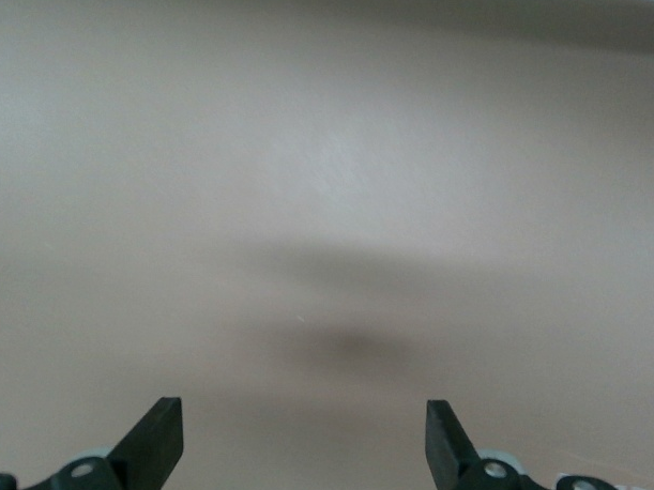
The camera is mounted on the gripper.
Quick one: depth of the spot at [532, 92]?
The spot at [532, 92] sits about 15.2 in away.

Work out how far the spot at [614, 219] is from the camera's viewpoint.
Somewhere near 15.4 in.

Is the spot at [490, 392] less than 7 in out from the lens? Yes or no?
no

